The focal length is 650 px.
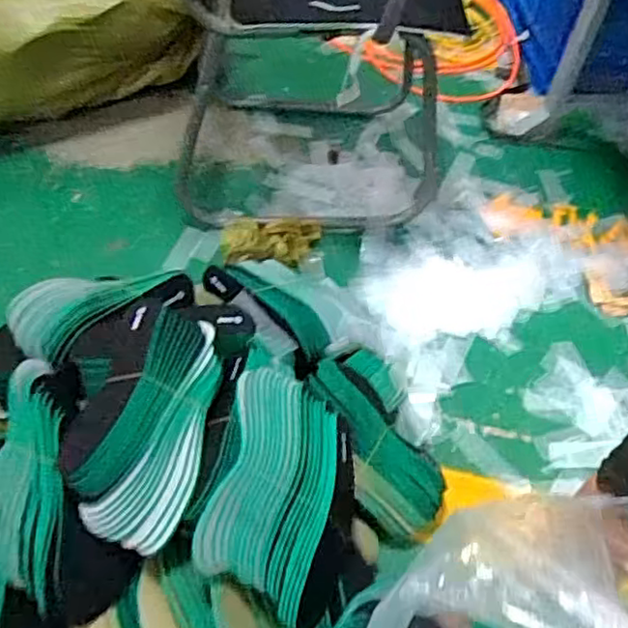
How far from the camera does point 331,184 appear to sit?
1.499m

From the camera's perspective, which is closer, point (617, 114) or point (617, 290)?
point (617, 290)

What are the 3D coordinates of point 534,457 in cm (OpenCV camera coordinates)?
(36.7, 23.9, 107.4)

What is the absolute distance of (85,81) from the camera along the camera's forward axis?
5.051ft

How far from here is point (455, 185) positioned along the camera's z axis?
1.537 metres

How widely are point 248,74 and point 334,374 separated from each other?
3.501 ft

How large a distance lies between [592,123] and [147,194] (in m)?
1.167

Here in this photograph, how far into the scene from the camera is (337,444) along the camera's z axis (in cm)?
85.0

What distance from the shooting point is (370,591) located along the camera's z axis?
759 millimetres

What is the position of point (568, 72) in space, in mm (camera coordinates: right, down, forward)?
(632, -599, 1604)

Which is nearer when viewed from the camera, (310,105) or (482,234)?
(482,234)

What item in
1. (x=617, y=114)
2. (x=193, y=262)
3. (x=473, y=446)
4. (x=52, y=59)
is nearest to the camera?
(x=473, y=446)

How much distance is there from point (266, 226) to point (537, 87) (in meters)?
0.996

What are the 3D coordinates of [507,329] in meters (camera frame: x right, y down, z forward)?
(0.374, 0.031, 1.247)

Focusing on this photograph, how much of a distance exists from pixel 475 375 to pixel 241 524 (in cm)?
57.7

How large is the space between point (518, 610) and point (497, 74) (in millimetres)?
1853

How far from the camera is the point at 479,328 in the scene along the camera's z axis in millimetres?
1244

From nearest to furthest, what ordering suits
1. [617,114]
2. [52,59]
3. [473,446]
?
[473,446] → [52,59] → [617,114]

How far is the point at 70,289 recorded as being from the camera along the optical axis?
1020 mm

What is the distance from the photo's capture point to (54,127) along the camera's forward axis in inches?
64.15

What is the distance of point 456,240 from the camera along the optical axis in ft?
4.586

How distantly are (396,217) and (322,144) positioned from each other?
1.102 feet

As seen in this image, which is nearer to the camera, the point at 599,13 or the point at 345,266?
the point at 345,266
